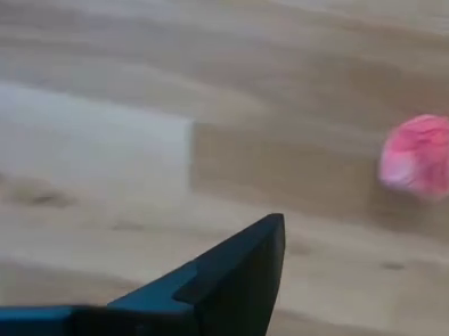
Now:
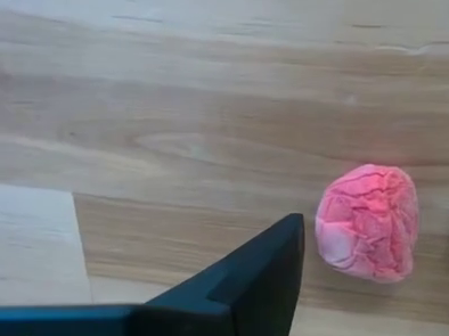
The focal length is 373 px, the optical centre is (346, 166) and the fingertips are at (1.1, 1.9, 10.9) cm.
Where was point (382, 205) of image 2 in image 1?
[440, 140]
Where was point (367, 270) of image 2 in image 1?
[423, 186]
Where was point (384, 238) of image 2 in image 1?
[438, 164]
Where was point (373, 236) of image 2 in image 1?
[431, 161]
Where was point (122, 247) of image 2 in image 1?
[226, 167]
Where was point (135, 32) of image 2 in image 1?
[264, 0]
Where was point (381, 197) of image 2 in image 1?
[440, 134]
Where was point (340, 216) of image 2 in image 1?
[407, 147]
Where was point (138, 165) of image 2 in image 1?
[249, 103]
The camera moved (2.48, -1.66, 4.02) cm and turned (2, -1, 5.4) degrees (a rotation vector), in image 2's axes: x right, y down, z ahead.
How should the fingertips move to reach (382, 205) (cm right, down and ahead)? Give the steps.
Match in image 1: (440, 140)
Lens distortion: small
Corrected for the turn = (440, 140) rotated by (-2, 1, -5.4) degrees = (444, 144)
Parallax in x = 444 − 382 = 62 px
Pixels from centre = 444 − 346 = 98 px
Depth = (focal length × move right − pixels from centre × move ahead) ÷ parallax = (373 × 2.48 − 98 × 4.02) ÷ 62 = (925.04 − 393.96) ÷ 62 = 531.08 ÷ 62 = 8.6 cm
Right of the camera = (x − centre x) × depth ÷ focal length = (382 − 346) × 8.6 ÷ 373 = 0.8 cm
Down from the camera = (y − centre y) × depth ÷ focal length = (205 − 166) × 8.6 ÷ 373 = 0.9 cm
Offset = (right, down, depth) − fingertips = (0.8, 0.9, 8.6) − (1.1, 1.9, 10.9) = (-0.3, -1.0, -2.3) cm
Would the fingertips close on that exact spot? maybe
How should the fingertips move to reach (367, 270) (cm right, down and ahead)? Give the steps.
Match in image 1: (423, 186)
Lens distortion: small
Corrected for the turn = (423, 186) rotated by (-2, 1, -5.4) degrees = (432, 191)
Parallax in y = 191 − 270 = -79 px
Pixels from centre = 191 − 166 = 25 px
Depth = (focal length × move down − pixels from centre × move ahead) ÷ parallax = (373 × (-1.66) − 25 × 4.02) ÷ (-79) = (-619.18 − 100.5) ÷ (-79) = -719.68 ÷ (-79) = 9.1 cm
Right of the camera = (x − centre x) × depth ÷ focal length = (367 − 346) × 9.1 ÷ 373 = 0.5 cm
Down from the camera = (y − centre y) × depth ÷ focal length = (270 − 166) × 9.1 ÷ 373 = 2.5 cm
Offset = (right, down, depth) − fingertips = (0.5, 2.5, 9.1) − (1.1, 1.9, 10.9) = (-0.6, 0.6, -1.8) cm
Would the fingertips close on that exact spot? yes
